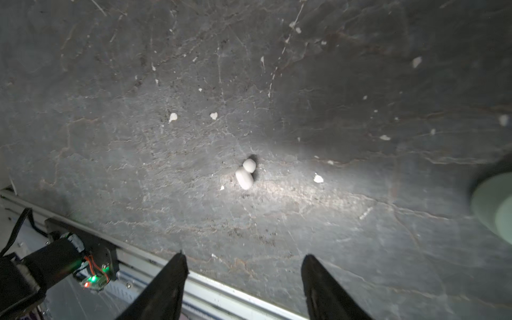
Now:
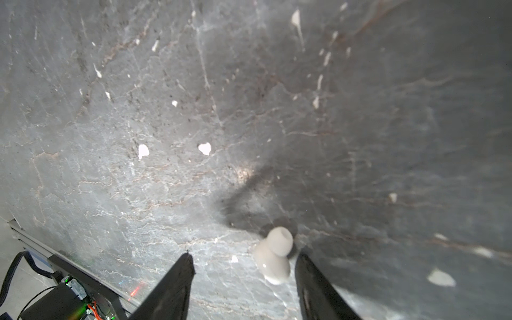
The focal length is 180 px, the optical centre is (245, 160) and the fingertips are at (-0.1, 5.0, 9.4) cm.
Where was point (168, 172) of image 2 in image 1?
[188, 130]
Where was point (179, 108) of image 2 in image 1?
[202, 92]
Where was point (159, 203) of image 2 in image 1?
[176, 153]
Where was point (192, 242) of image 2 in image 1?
[195, 179]
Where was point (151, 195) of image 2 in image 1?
[172, 148]
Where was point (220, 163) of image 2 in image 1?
[221, 124]
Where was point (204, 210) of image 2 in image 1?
[207, 155]
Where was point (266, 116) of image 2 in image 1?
[247, 99]
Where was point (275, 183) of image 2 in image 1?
[248, 134]
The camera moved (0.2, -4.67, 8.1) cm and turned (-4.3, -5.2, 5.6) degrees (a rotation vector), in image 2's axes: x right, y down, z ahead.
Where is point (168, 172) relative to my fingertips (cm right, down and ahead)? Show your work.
Match in image 1: (188, 130)
Lens distortion: small
Without the rotation = (188, 130) rotated by (4.3, 5.2, -5.6) degrees = (202, 122)
Disparity in y = 122 - 172 = -50 px
Pixels from centre = 122 - 160 = -38 px
Depth = (focal length * move down - pixels from centre * move ahead) / disparity = (180 * (-4.67) - (-38) * 8.1) / (-50) = (-840.6 - (-307.8)) / (-50) = -532.8 / (-50) = 10.7 cm
Right of the camera = (x - centre x) * depth / focal length = (168 - 245) * 10.7 / 180 = -4.6 cm
Down from the camera = (y - centre y) * depth / focal length = (172 - 160) * 10.7 / 180 = 0.7 cm
Offset = (right, down, depth) - fingertips = (-4.6, 0.7, 10.7) - (-0.1, 5.0, 9.4) = (-4.5, -4.3, 1.3) cm
Between the fingers? no
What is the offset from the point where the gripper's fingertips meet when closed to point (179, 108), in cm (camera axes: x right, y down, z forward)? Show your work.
Match in image 1: (202, 92)
Lens distortion: small
Without the rotation = (202, 92) rotated by (4.3, 5.2, -5.6) degrees = (211, 81)
Disparity in x = 211 - 179 = 32 px
Pixels from centre = 211 - 245 = -34 px
Depth = (focal length * move right - pixels from centre * move ahead) / disparity = (180 * 0.2 - (-34) * 8.1) / 32 = (36 - (-275.4)) / 32 = 311.4 / 32 = 9.7 cm
Right of the camera = (x - centre x) * depth / focal length = (179 - 245) * 9.7 / 180 = -3.6 cm
Down from the camera = (y - centre y) * depth / focal length = (108 - 160) * 9.7 / 180 = -2.8 cm
Offset = (right, down, depth) - fingertips = (-3.6, -2.8, 9.7) - (-0.1, 5.0, 9.4) = (-3.5, -7.8, 0.3) cm
Between the fingers? no
